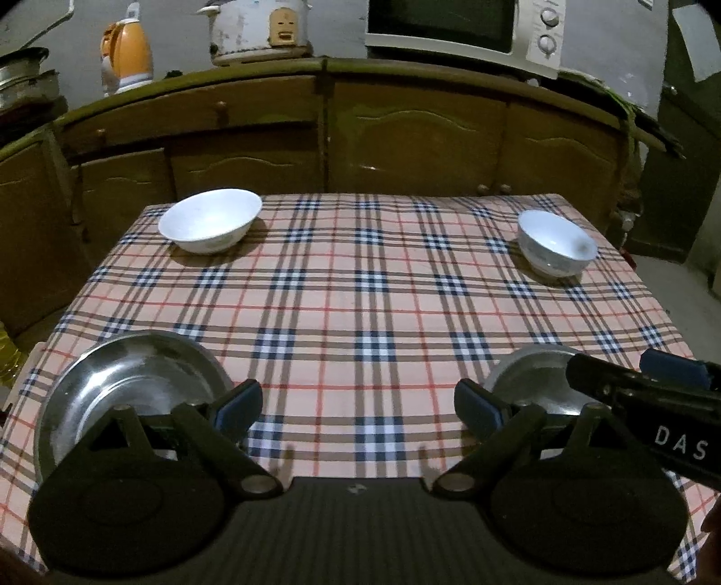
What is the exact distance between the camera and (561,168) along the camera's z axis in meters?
0.649

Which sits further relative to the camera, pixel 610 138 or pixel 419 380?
pixel 610 138

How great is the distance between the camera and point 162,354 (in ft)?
0.942

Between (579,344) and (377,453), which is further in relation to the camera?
(579,344)

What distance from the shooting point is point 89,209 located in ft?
2.365

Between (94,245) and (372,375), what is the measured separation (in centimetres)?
101.8

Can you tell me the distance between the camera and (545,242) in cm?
45.7

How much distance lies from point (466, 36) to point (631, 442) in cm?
80.1

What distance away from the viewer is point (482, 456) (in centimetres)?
7.1

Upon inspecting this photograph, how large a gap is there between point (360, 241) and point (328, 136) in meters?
0.330

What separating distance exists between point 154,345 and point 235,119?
0.531 metres

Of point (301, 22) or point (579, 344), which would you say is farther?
point (301, 22)

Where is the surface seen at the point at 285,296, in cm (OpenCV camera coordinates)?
(-8.5, -1.2, 38.2)

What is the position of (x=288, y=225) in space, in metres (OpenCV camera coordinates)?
(-0.109, -0.127, 0.501)

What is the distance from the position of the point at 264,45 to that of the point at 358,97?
0.314 m

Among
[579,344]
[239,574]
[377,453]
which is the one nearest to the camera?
[239,574]

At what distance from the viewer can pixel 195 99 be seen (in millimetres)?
551

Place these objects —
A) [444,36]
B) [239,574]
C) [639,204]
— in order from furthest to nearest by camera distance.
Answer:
[639,204] → [444,36] → [239,574]

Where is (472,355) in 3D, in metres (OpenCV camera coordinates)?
(0.116, 0.049, 0.328)

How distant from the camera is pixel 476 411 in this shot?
0.122 meters

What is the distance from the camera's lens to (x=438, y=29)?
528 millimetres

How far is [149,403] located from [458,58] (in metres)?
0.845

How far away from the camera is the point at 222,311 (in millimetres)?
359
